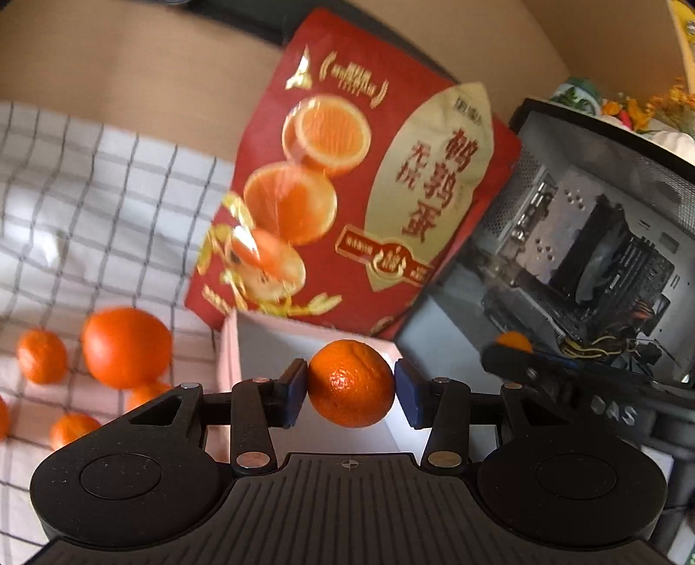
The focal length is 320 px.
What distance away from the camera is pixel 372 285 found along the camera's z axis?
0.34m

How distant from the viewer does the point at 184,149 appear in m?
0.29

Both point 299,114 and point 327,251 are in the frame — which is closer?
point 299,114

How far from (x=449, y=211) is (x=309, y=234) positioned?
0.15m

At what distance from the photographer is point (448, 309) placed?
1.361 feet

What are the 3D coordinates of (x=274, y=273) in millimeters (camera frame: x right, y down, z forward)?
(-71, -12, 307)

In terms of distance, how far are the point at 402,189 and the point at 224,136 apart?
0.651ft

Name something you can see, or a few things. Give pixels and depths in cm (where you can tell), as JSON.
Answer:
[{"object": "checked cloth", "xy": [87, 196], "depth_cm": 25.6}, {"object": "red snack pouch", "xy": [369, 174], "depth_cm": 28.2}, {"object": "open white box", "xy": [304, 343], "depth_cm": 33.1}, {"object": "mandarin", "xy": [351, 383], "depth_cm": 13.1}, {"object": "glass-sided computer case", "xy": [587, 244]}]

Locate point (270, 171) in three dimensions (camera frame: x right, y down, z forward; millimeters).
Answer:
(-69, -102, 272)

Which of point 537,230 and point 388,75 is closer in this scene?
point 388,75

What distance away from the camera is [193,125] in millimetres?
287

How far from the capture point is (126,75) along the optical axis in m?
0.22

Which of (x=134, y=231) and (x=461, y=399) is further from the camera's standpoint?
(x=134, y=231)

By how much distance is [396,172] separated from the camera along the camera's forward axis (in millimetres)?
287

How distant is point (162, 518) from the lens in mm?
38

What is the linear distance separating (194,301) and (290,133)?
209 millimetres

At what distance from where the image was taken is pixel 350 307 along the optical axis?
1.122 feet

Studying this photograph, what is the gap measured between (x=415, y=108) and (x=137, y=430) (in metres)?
0.31
